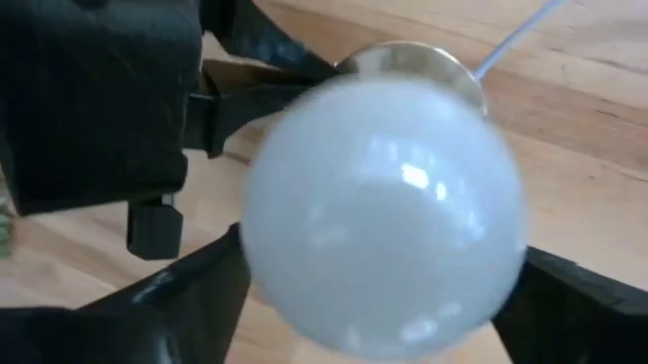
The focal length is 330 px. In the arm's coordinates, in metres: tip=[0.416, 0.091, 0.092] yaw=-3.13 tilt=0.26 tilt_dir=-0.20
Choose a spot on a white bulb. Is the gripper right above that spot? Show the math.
White bulb: pixel (383, 221)
Spot straight below the gripper: (360, 240)
Offset right in the image ~ 0.009 m
Offset up in the image ~ 0.021 m
Image right, in the arm's axes = (cos(yaw), sin(yaw)) = (cos(-3.13), sin(-3.13)) = (-1.000, -0.012)
Image up, in the arm's axes = (-sin(yaw), cos(yaw)) = (0.012, -1.000)
Move = offset right * image right + offset up * image up = 0.009 * (-1.000, -0.012) + 0.021 * (0.012, -1.000) = (-0.009, -0.021) m
Target = tip + move = (0.416, 0.091) + (-0.009, -0.021) = (0.407, 0.070) m
Distance to move = sqrt((-0.009)**2 + (-0.021)**2) = 0.023 m
Lined up (within 0.02 m)? 0.023 >= 0.02, so no
